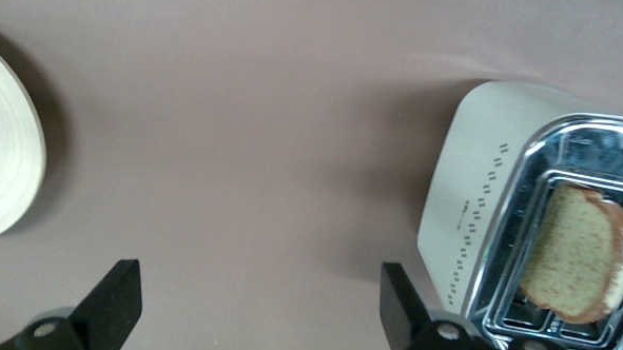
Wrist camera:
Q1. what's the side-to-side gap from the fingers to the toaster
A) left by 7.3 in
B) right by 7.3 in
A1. B) right by 7.3 in

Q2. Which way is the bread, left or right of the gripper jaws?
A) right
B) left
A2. A) right

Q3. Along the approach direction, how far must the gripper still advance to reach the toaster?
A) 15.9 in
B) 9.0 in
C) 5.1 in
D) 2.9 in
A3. B) 9.0 in

